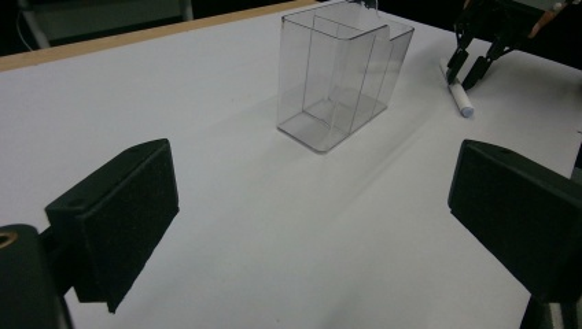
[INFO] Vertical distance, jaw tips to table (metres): 0.098
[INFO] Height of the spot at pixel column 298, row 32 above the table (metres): 0.098
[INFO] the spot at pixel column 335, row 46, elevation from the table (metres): 0.098
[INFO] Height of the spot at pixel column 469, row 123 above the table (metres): 0.000
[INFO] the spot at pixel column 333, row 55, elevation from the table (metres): 0.091
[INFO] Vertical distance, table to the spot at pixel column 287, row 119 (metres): 0.018
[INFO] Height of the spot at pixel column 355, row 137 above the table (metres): 0.000
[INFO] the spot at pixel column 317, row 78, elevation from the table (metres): 0.069
